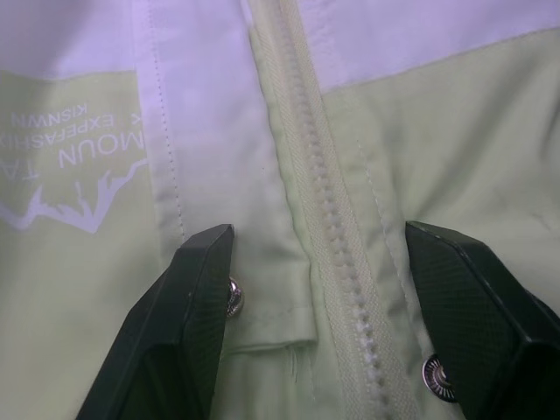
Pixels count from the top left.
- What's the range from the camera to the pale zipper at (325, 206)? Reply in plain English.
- 10.0 centimetres from the camera.
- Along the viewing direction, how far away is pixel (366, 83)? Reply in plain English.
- 11.5 centimetres, roughly.
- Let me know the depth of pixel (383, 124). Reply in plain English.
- 11.0 centimetres from the camera.
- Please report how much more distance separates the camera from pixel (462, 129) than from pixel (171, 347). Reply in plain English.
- Roughly 4.9 centimetres.
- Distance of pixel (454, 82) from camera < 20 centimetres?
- yes
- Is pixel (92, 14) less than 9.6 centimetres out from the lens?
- no
